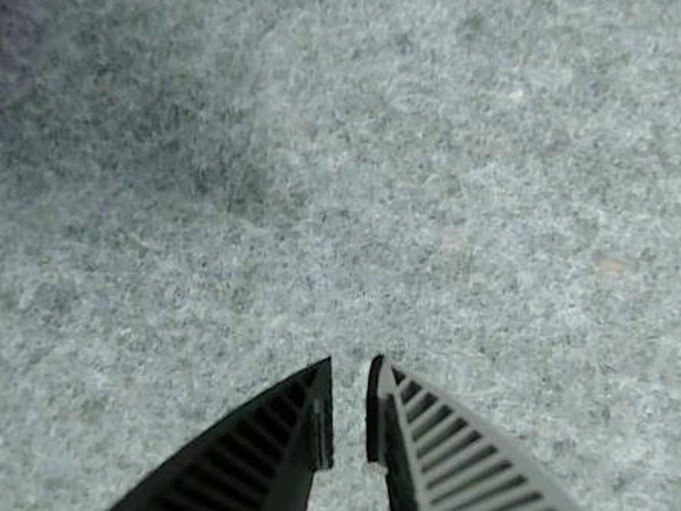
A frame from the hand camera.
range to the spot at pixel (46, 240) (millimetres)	168
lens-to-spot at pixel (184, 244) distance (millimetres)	170
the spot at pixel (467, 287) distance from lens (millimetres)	174
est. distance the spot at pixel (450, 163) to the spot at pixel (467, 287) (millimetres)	31
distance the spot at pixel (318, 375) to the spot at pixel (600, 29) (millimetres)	113
